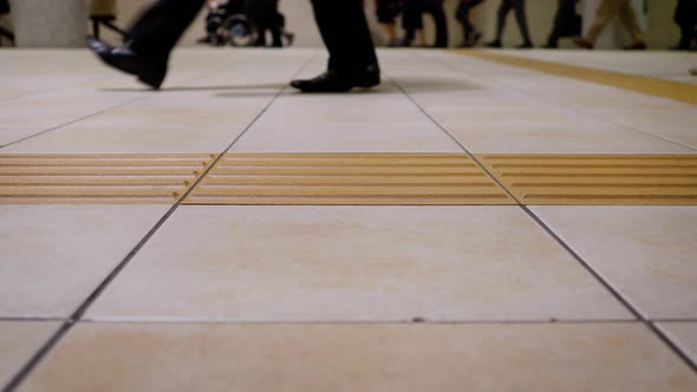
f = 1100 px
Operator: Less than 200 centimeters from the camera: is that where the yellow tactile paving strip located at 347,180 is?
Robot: Yes.
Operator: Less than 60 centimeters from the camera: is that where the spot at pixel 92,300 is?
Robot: No.
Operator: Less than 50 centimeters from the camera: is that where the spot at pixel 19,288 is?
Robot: No.
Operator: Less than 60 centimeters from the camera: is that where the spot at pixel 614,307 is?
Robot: No.
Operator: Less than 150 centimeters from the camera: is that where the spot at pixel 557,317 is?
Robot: Yes.
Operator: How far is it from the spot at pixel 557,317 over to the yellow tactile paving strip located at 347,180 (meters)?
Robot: 0.502 meters or so.
